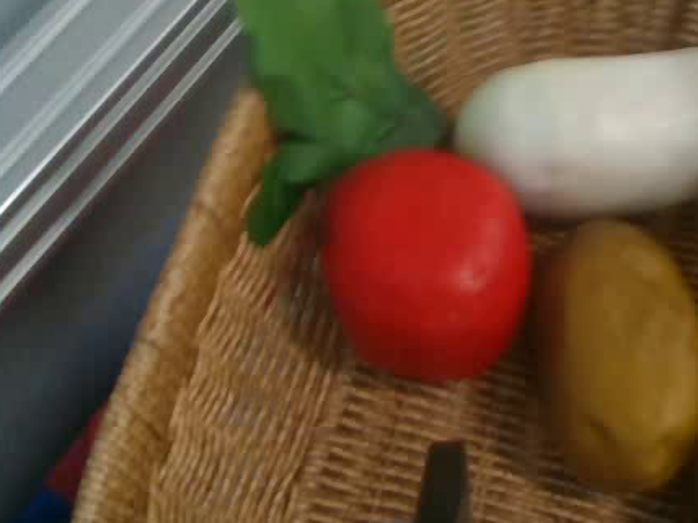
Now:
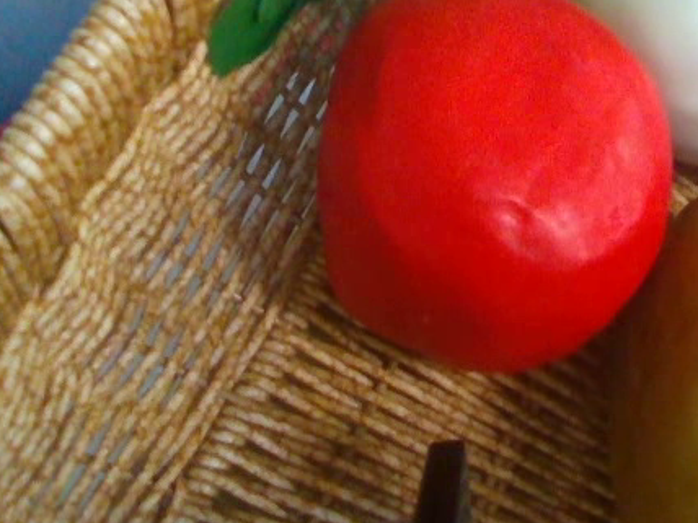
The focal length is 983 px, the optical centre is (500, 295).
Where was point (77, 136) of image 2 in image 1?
[183, 296]
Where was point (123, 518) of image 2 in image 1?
[265, 509]
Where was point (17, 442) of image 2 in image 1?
[193, 466]
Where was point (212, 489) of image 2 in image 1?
[314, 484]
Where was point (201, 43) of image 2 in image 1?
[243, 232]
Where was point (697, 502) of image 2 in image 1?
[575, 418]
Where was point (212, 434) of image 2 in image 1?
[308, 452]
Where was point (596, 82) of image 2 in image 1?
[452, 194]
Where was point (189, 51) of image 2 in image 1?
[237, 238]
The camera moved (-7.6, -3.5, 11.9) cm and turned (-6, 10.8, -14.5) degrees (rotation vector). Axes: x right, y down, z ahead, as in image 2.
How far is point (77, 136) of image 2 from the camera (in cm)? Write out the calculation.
Match in image 1: (183, 296)
Lens distortion: small
With the camera's turn undone = (183, 296) rotated by (6, -10.8, 14.5) degrees = (-15, 77)
Disparity in x = -15 - 77 = -92 px
Pixels from centre = -15 - 500 = -515 px
Depth = (focal length · move right - pixels from centre · move ahead) / disparity = (983 · (-7.6) - (-515) · 11.9) / (-92) = (-7470.8 - (-6128.5)) / (-92) = -1342.3 / (-92) = 14.6 cm
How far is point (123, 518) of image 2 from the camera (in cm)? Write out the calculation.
Match in image 1: (265, 509)
Lens distortion: small
With the camera's turn undone = (265, 509) rotated by (6, -10.8, 14.5) degrees = (27, 322)
Disparity in y = 322 - 518 = -196 px
Pixels from centre = 322 - 295 = 27 px
Depth = (focal length · move down - pixels from centre · move ahead) / disparity = (983 · (-3.5) - 27 · 11.9) / (-196) = (-3440.5 - 321.3) / (-196) = -3761.8 / (-196) = 19.2 cm
